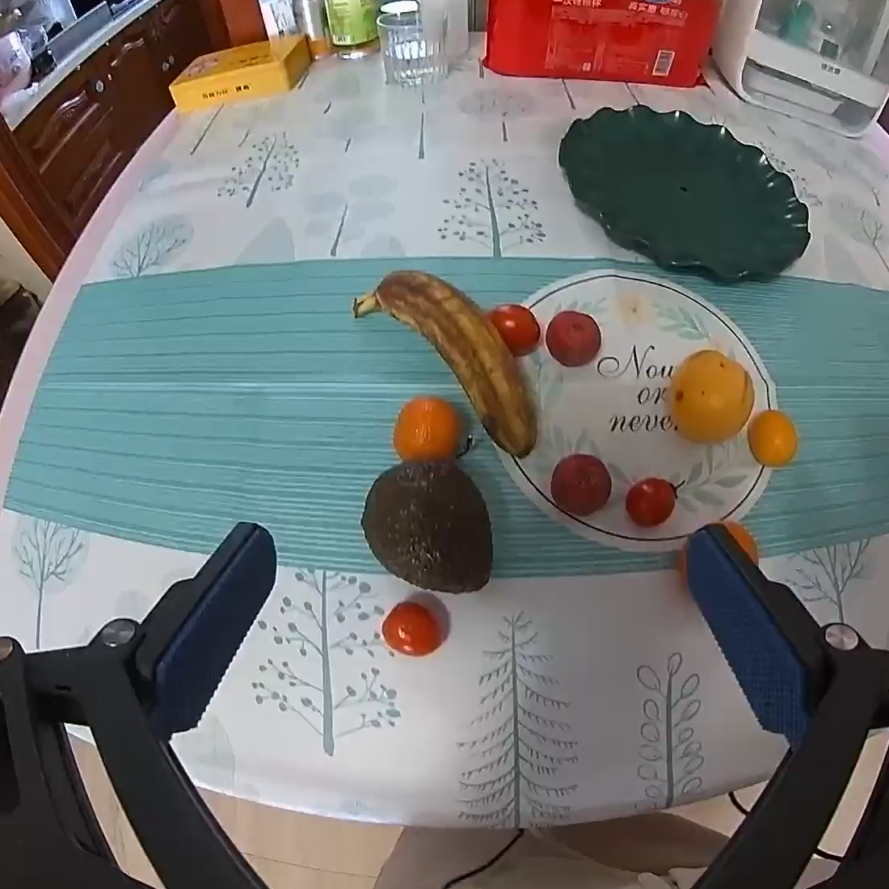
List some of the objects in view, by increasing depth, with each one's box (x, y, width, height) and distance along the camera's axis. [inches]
- avocado: [361, 460, 132, 133]; 8.4 in
- red tomato: [381, 601, 61, 55]; 8.7 in
- red tomato: [625, 478, 51, 49]; 10.0 in
- red tomato: [550, 453, 61, 63]; 10.0 in
- orange fruit: [668, 349, 87, 95]; 10.0 in
- orange fruit: [393, 396, 70, 65]; 10.3 in
- orange fruit: [748, 409, 50, 58]; 10.4 in
- banana: [353, 271, 184, 186]; 10.9 in
- red tomato: [546, 310, 55, 57]; 11.8 in
- round white placemat: [502, 270, 275, 280]; 12.0 in
- red tomato: [488, 304, 53, 52]; 12.0 in
- dark green plate: [558, 105, 252, 175]; 15.7 in
- clear drinking glass: [377, 11, 69, 75]; 19.1 in
- yellow box: [170, 36, 141, 76]; 19.2 in

